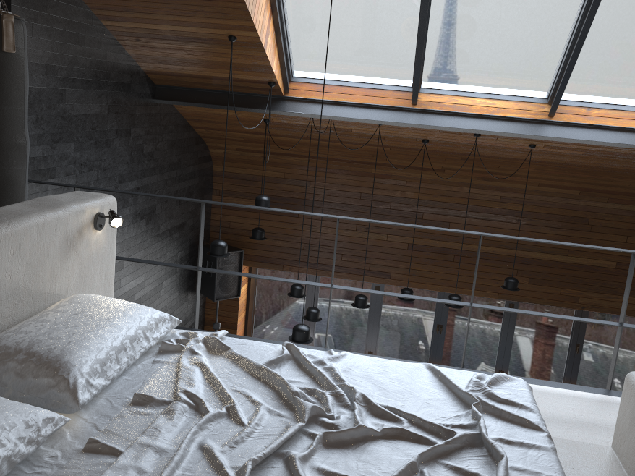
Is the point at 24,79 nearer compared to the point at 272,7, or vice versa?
the point at 24,79

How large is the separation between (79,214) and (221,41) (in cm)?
311

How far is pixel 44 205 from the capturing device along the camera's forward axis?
8.81 feet

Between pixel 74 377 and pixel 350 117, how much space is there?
4.79 m

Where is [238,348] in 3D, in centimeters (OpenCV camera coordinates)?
(-32, 45, 262)

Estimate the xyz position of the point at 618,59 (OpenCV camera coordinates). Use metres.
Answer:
(2.67, -1.59, 5.70)

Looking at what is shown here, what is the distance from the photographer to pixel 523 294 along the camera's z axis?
8708 millimetres

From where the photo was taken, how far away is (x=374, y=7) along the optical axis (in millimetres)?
5638

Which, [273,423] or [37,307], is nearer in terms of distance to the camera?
[273,423]

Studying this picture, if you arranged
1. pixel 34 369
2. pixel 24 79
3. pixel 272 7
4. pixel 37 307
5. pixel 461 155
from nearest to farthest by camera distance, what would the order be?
pixel 34 369 → pixel 37 307 → pixel 24 79 → pixel 272 7 → pixel 461 155

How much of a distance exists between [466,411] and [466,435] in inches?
8.5

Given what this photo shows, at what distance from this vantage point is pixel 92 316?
2.36 m

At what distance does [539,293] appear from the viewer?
8675mm

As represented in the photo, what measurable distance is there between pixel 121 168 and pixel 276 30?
6.46ft

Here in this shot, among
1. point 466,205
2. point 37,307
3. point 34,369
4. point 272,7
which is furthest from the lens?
point 466,205

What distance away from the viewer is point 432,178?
841 centimetres

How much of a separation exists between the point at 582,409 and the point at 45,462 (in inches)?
123

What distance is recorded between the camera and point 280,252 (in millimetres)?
9116

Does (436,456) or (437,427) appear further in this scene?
(437,427)

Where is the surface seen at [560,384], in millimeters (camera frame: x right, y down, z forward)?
(1563, 940, 4157)

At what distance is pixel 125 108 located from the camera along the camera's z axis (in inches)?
239

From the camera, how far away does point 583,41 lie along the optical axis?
531 cm

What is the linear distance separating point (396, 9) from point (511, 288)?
3320mm
